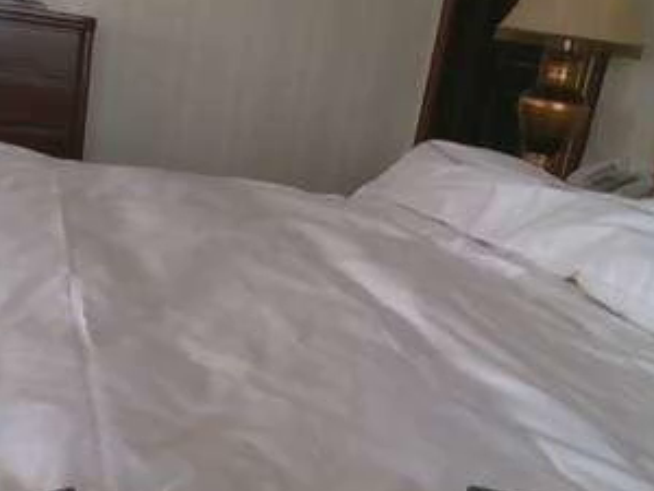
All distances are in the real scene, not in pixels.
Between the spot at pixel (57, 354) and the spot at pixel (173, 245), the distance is 44.2 cm.
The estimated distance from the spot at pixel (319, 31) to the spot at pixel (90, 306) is 314.5 cm.
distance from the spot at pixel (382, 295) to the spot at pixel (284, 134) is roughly 286.0 cm
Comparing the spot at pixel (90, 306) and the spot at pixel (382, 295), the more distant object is the spot at pixel (382, 295).
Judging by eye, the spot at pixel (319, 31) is 380.8 cm from the camera.
